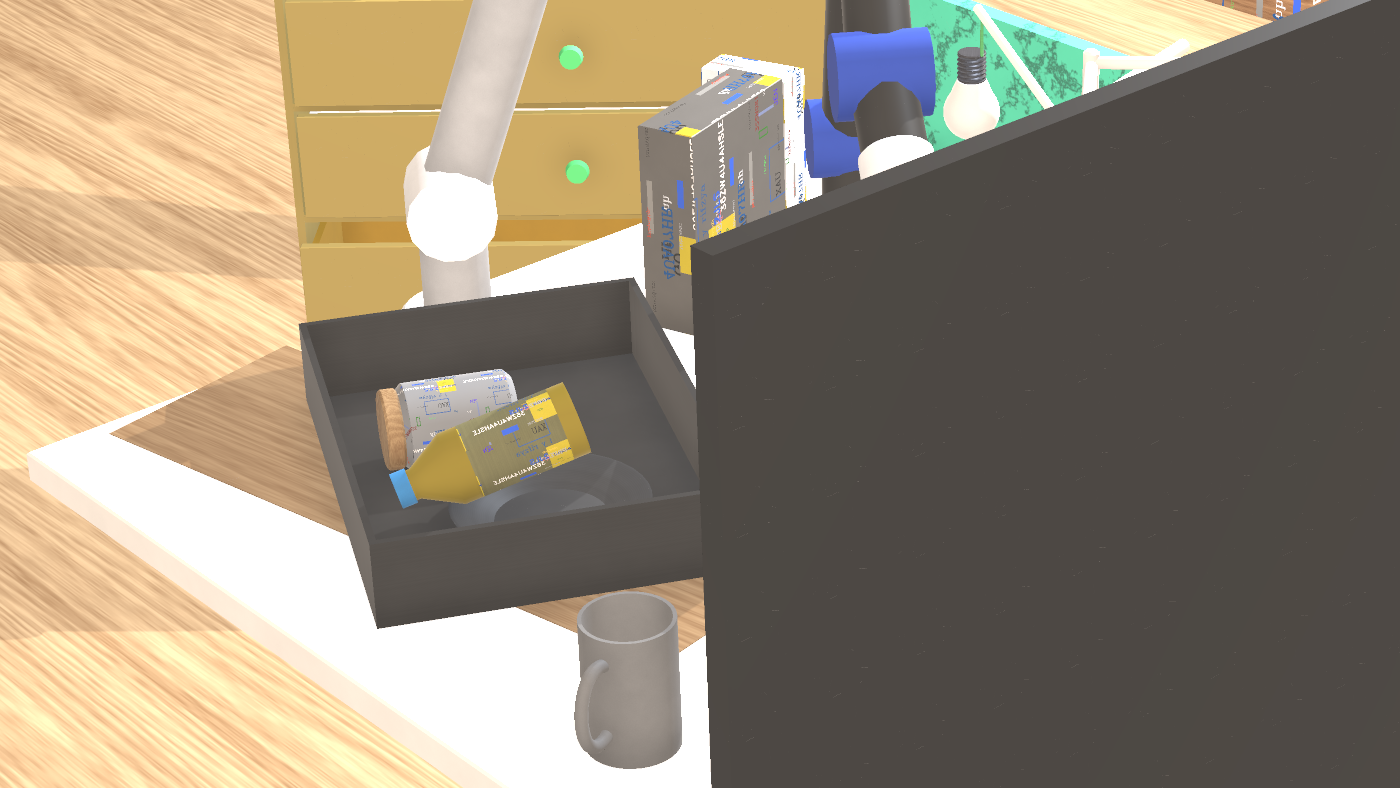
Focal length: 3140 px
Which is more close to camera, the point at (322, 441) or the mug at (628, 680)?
The mug at (628, 680) is nearer.

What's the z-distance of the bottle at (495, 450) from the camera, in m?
The bottle at (495, 450) sits about 2.51 meters away.

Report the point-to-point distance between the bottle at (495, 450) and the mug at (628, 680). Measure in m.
It's about 0.36 meters.

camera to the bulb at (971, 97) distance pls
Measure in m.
It's about 2.73 meters away.

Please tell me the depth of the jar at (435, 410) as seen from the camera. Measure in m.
Roughly 2.60 meters.

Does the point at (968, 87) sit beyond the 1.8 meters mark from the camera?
Yes

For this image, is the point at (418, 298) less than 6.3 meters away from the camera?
Yes

